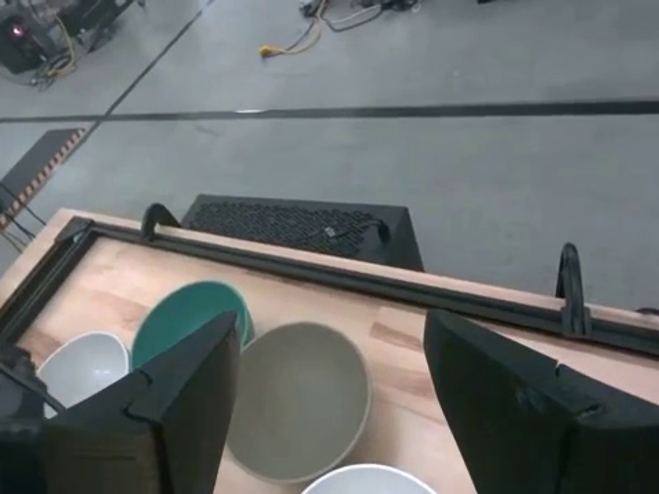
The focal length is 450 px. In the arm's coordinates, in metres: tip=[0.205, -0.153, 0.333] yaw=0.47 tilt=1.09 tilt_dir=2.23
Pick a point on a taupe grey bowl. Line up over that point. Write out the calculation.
Taupe grey bowl: at (302, 406)
Spot straight below the gripper: below the image
Gap right in the image ≈ -0.114 m
Gap up in the image ≈ 0.112 m
Image right, in the arm's axes = (cos(yaw), sin(yaw)) = (cos(0.47), sin(0.47)) = (0.892, 0.453)
Image up, in the arm's axes = (-sin(yaw), cos(yaw)) = (-0.453, 0.892)
Move = gap right × image right + gap up × image up = -0.114 × (0.892, 0.453) + 0.112 × (-0.453, 0.892) = (-0.152, 0.048) m
Target = tip + move = (0.205, -0.153) + (-0.152, 0.048) = (0.053, -0.105) m
Distance to move = √((-0.152)² + 0.048²) = 0.159 m
Lined up before moving (within 0.02 m)? 0.159 ≥ 0.02, so no
